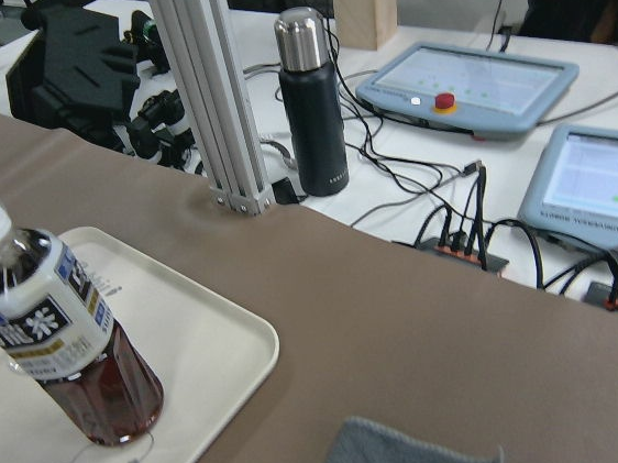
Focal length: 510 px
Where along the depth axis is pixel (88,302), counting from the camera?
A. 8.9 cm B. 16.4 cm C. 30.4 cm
C
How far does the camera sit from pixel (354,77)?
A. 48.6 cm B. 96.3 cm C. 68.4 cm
B
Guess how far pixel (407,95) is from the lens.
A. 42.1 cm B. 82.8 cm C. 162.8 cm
B
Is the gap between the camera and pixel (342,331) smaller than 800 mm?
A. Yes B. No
A
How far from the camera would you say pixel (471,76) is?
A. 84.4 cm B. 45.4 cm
A
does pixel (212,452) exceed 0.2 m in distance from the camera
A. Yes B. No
A
